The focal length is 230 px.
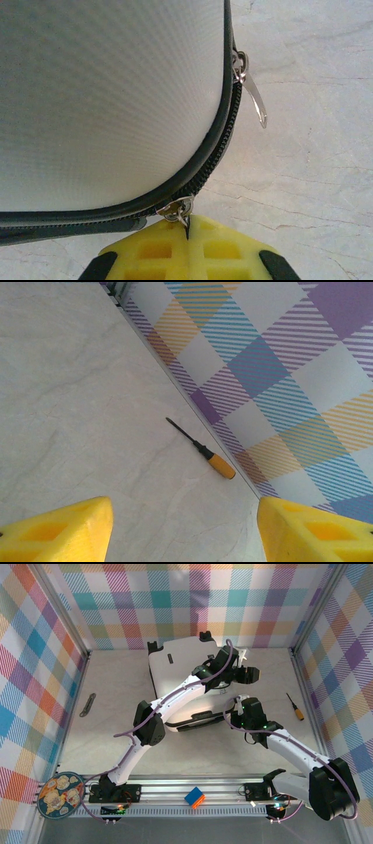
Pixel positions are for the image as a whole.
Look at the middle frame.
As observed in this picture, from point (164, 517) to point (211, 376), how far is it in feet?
0.989

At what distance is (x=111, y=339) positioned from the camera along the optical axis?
0.415 meters

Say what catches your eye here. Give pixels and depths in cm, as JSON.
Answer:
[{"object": "yellow-handled screwdriver", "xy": [213, 457], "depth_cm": 40.9}]

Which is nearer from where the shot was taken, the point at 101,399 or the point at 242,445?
the point at 101,399

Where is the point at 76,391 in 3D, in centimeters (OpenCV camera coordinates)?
(-15.4, -4.5, 33.0)

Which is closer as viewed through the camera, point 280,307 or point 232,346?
point 280,307

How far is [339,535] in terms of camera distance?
0.066 meters

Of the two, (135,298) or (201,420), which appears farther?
(135,298)

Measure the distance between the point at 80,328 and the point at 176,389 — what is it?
0.652 ft

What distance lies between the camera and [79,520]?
7.0cm

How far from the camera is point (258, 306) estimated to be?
0.386m

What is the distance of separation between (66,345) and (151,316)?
229 millimetres

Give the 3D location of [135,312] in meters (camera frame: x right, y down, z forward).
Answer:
(-0.111, -0.258, 0.533)

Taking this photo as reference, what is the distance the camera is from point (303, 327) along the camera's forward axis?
1.190ft

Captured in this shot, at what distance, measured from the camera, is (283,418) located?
0.442 metres

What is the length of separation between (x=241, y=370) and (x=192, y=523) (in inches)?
11.59

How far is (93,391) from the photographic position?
346mm

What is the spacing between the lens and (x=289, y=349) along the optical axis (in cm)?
38.6
